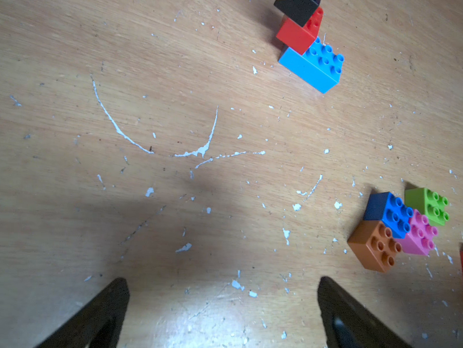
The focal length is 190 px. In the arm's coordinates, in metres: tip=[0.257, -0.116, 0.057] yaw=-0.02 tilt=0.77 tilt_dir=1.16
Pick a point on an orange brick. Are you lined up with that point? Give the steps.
Orange brick: at (374, 247)
Going straight down, the gripper lands at: (194, 266)
Offset right in the picture ≈ 0.158 m
Offset up in the picture ≈ 0.009 m
Picture right, in the arm's axes = (cos(yaw), sin(yaw)) = (cos(-0.02), sin(-0.02)) = (1.000, -0.020)
Picture up, in the arm's axes = (-sin(yaw), cos(yaw)) = (0.020, 1.000)
Move = offset right × picture right + offset up × picture up = 0.158 × (1.000, -0.020) + 0.009 × (0.020, 1.000) = (0.158, 0.006) m
Goal = tip + move = (0.257, -0.116) + (0.158, 0.006) = (0.415, -0.110) m
Length of the move = √(0.158² + 0.006²) = 0.158 m
Lined up (within 0.02 m)? 0.158 ≥ 0.02, so no
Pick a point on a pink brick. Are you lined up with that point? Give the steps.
Pink brick: at (417, 243)
Going straight down, the gripper lands at: (194, 266)
Offset right in the picture ≈ 0.222 m
Offset up in the picture ≈ 0.009 m
Picture right, in the arm's axes = (cos(yaw), sin(yaw)) = (cos(-0.02), sin(-0.02)) = (1.000, -0.020)
Picture up, in the arm's axes = (-sin(yaw), cos(yaw)) = (0.020, 1.000)
Move = offset right × picture right + offset up × picture up = 0.222 × (1.000, -0.020) + 0.009 × (0.020, 1.000) = (0.222, 0.005) m
Goal = tip + move = (0.257, -0.116) + (0.222, 0.005) = (0.479, -0.111) m
Length of the move = √(0.222² + 0.005²) = 0.222 m
Lined up (within 0.02 m)? 0.222 ≥ 0.02, so no
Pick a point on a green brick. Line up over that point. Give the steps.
Green brick: at (423, 199)
Going straight down, the gripper lands at: (194, 266)
Offset right in the picture ≈ 0.250 m
Offset up in the picture ≈ 0.051 m
Picture right, in the arm's axes = (cos(yaw), sin(yaw)) = (cos(-0.02), sin(-0.02)) = (1.000, -0.020)
Picture up, in the arm's axes = (-sin(yaw), cos(yaw)) = (0.020, 1.000)
Move = offset right × picture right + offset up × picture up = 0.250 × (1.000, -0.020) + 0.051 × (0.020, 1.000) = (0.251, 0.046) m
Goal = tip + move = (0.257, -0.116) + (0.251, 0.046) = (0.508, -0.070) m
Length of the move = √(0.251² + 0.046²) = 0.255 m
Lined up before the move (within 0.02 m)? 0.255 ≥ 0.02, so no
